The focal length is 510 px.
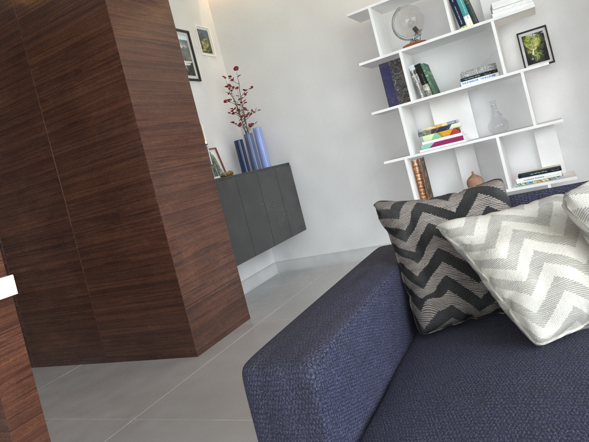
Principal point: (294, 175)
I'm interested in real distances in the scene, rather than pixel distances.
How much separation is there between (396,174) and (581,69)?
140 cm

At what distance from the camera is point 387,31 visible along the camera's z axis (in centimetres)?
378

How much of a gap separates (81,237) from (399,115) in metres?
2.36

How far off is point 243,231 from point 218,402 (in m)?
1.45

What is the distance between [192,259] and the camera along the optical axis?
2.88 meters

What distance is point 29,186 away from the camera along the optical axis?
3.17 metres

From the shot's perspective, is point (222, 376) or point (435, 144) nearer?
point (222, 376)

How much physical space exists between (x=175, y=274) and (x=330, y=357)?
187cm

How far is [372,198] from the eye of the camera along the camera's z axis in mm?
4000

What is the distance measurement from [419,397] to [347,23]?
3269 mm

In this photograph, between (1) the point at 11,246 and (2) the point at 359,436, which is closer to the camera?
(2) the point at 359,436

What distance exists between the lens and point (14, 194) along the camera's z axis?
128 inches

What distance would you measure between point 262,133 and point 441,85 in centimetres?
149

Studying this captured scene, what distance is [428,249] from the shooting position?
1.46 meters

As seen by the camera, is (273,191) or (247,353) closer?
(247,353)

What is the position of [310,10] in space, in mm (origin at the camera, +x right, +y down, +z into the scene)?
(130, -1308, 4029)

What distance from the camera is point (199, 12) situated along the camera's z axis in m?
4.28

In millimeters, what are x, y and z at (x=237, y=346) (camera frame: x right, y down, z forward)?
(-309, 924, 2746)

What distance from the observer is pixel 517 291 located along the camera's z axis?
3.96 ft

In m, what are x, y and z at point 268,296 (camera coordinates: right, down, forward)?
(-0.19, 0.88, 3.71)

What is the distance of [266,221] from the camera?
373 centimetres

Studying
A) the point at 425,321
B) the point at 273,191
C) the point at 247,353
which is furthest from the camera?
the point at 273,191

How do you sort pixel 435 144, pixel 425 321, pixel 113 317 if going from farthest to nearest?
pixel 435 144 > pixel 113 317 > pixel 425 321
